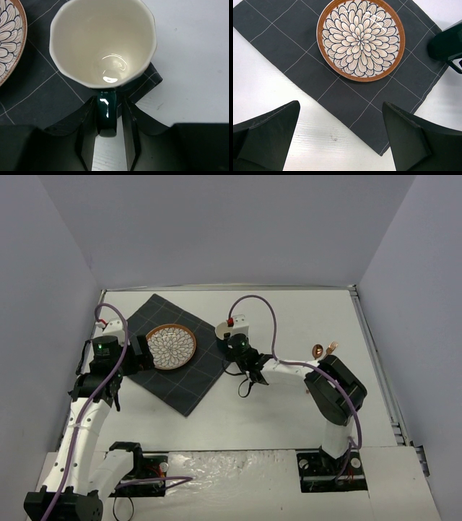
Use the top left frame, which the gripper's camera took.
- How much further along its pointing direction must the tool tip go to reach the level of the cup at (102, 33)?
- Estimated 5 centimetres.
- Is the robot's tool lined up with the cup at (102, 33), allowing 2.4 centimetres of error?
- no
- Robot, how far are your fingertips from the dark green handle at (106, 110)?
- 3 centimetres.
